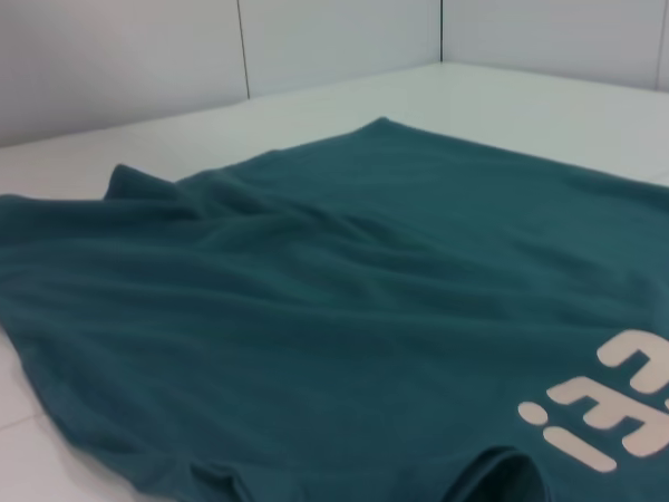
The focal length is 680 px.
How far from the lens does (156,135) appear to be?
0.83m

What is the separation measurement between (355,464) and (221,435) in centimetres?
6.4

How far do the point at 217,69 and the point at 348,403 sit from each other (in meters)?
0.74

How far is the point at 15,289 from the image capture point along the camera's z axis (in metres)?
0.45

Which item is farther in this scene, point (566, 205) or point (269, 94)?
point (269, 94)

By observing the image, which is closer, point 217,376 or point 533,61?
point 217,376

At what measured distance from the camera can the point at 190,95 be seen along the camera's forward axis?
3.103 feet

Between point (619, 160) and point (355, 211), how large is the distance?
27.6cm

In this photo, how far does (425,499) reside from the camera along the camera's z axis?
0.834 feet

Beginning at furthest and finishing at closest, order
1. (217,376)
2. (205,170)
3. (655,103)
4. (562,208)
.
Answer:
1. (655,103)
2. (205,170)
3. (562,208)
4. (217,376)

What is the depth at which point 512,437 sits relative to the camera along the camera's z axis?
290 millimetres

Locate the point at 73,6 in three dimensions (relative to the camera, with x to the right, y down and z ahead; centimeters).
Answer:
(-31.6, -29.6, 83.0)

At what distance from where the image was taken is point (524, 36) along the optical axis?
1.05m

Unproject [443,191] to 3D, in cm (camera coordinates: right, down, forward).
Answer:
(9.4, -5.2, 59.1)

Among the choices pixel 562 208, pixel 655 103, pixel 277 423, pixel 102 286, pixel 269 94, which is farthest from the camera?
pixel 269 94

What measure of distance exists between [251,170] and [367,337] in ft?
1.14

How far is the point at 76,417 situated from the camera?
0.33 m

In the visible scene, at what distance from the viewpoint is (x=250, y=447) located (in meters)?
0.29

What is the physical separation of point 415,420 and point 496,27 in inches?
36.29

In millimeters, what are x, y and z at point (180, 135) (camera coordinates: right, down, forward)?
(-187, -140, 824)

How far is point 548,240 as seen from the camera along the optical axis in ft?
1.59

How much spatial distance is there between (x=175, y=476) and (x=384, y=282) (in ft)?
0.63

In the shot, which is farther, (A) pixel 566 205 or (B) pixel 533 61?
(B) pixel 533 61
